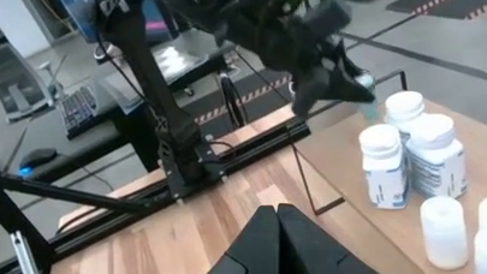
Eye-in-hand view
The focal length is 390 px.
the white cap @ [379, 137] width estimate: 39mm
sensor-to-white medicine bottle @ [405, 107] distance: 425mm
deeper of the white-capped bottle @ [443, 224] and the white cap @ [379, 137]: the white cap
